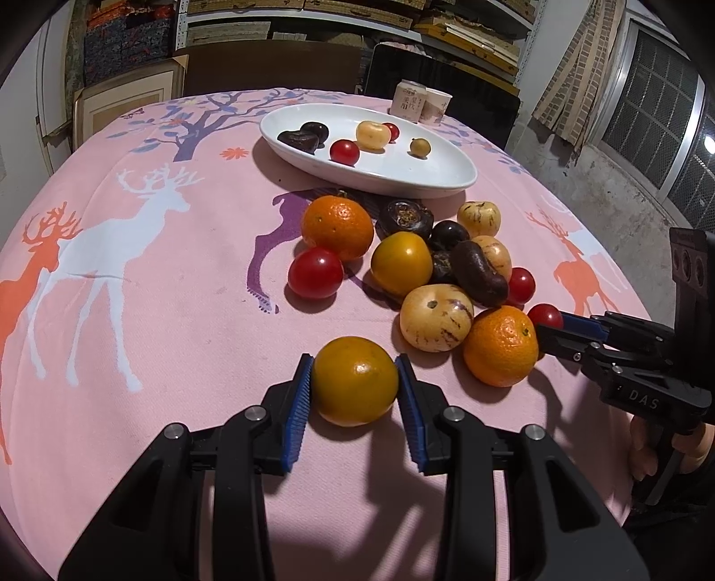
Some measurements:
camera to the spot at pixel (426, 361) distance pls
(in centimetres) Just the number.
14.7
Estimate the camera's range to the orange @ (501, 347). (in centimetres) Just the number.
12.6
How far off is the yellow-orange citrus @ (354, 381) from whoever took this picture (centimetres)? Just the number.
9.6
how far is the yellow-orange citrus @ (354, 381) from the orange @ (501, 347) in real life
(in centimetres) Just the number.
8.2
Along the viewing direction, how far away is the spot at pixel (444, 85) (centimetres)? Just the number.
106.2
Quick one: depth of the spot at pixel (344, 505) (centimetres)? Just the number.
9.1
